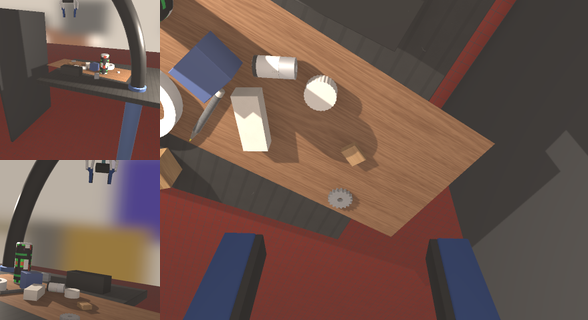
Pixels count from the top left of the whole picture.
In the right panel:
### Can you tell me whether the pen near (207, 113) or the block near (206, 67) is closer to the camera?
That would be the block.

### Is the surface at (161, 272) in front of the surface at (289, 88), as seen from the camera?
no

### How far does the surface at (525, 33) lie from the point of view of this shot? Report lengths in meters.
I'd estimate 0.898 m.

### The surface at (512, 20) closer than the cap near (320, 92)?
no

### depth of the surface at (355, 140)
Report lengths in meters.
Its depth is about 0.509 m.

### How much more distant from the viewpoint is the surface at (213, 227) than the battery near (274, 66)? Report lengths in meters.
It's 1.108 m farther away.

